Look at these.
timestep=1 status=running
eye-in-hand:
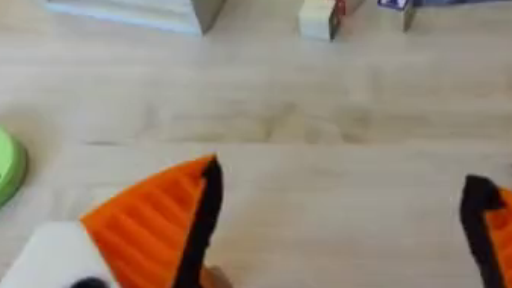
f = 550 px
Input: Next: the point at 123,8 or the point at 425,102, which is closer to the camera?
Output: The point at 425,102
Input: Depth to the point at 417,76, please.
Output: Approx. 19.7 inches
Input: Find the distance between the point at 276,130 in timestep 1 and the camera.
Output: Approx. 19.5 inches
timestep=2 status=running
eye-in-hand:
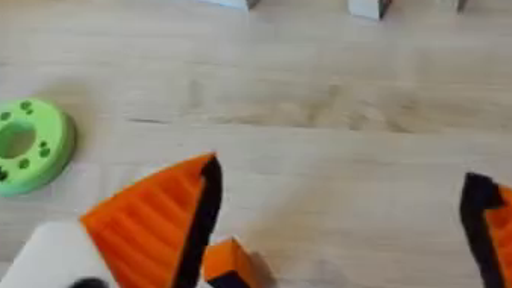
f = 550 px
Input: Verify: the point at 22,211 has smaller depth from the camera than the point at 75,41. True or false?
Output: True
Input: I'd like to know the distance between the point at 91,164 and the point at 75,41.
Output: Approx. 5.7 inches
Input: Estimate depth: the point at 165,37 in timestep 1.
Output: Approx. 22.8 inches
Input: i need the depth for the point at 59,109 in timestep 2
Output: Approx. 20.4 inches
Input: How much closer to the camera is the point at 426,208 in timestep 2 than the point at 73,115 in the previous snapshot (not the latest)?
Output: 4.7 inches
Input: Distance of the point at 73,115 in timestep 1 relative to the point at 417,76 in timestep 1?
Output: Approx. 12.6 inches
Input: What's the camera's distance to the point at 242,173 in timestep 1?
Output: Approx. 18.8 inches
